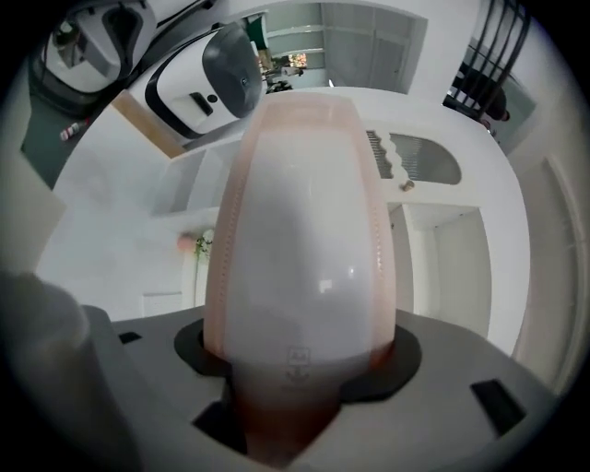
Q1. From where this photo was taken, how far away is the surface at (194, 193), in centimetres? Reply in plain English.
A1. The surface at (194, 193) sits about 36.6 cm away.

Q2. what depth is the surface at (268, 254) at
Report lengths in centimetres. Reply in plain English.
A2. It's 7.5 cm away.

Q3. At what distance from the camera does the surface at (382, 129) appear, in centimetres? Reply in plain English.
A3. Looks like 30.7 cm.

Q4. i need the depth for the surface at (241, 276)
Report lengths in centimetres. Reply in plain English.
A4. That's 7.3 cm.

